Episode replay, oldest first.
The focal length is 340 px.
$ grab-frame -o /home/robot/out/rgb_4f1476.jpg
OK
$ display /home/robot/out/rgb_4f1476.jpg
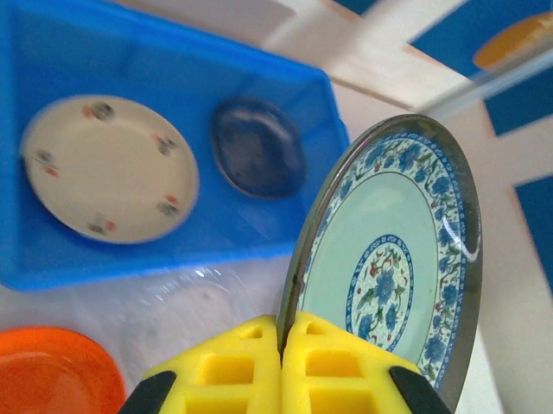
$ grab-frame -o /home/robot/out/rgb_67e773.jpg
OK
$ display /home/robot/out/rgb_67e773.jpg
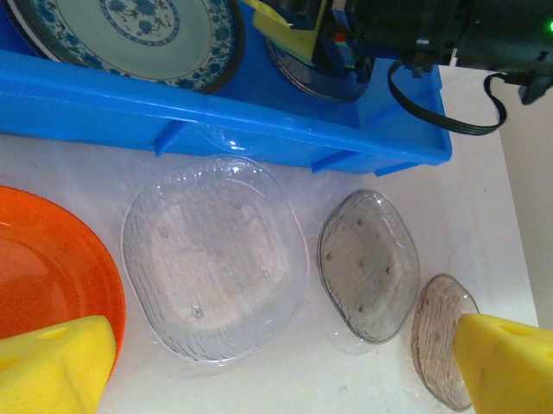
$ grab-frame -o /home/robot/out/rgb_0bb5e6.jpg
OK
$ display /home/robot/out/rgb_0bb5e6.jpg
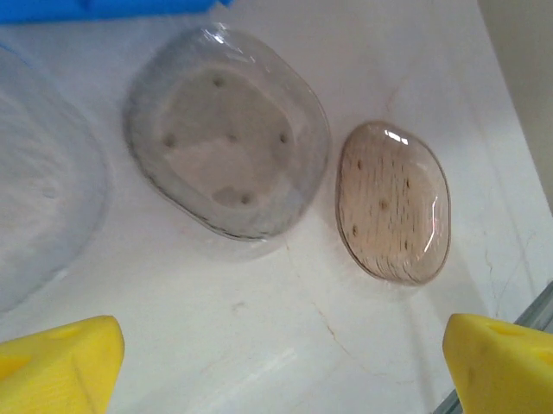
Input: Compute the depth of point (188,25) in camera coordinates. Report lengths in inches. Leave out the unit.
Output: 9.8
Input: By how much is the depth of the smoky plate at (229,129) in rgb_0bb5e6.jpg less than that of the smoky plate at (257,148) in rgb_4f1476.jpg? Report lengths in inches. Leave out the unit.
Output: 8.3
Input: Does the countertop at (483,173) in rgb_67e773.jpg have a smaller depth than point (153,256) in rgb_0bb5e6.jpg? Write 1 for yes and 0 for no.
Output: 0
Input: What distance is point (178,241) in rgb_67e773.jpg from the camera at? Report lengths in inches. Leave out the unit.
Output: 9.8
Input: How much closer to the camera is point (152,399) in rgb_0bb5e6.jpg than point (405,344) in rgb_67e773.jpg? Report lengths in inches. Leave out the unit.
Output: 7.0
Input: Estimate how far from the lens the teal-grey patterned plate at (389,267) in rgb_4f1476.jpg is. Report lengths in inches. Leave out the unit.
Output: 5.8
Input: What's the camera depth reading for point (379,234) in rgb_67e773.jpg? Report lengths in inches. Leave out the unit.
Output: 15.2
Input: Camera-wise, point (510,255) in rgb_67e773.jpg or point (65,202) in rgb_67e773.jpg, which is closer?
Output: point (65,202) in rgb_67e773.jpg
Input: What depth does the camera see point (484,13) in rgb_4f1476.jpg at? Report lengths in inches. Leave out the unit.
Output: 22.0
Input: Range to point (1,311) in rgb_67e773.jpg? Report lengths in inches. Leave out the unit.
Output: 7.1
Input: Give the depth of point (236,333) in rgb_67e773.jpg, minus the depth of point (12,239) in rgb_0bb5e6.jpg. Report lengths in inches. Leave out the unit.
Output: 3.3
